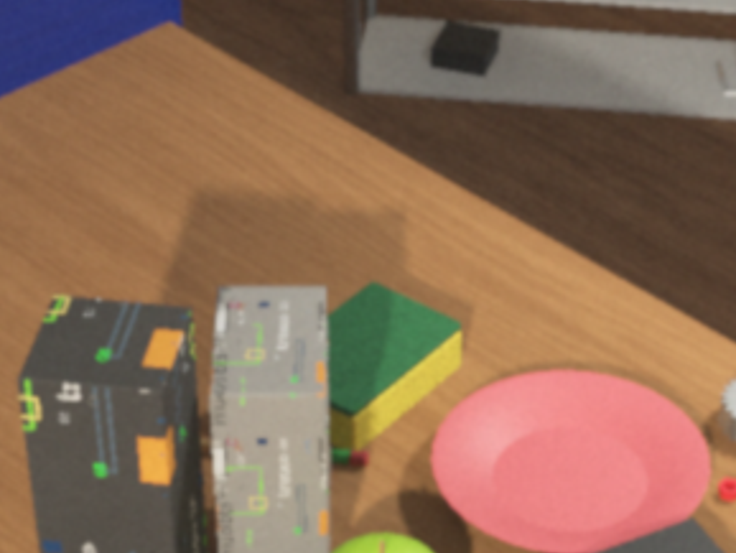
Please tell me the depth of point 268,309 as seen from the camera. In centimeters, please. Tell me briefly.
Estimated at 128 centimetres.
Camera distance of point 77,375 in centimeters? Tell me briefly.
Around 115 centimetres.
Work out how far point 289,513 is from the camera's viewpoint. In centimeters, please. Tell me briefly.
About 127 centimetres from the camera.
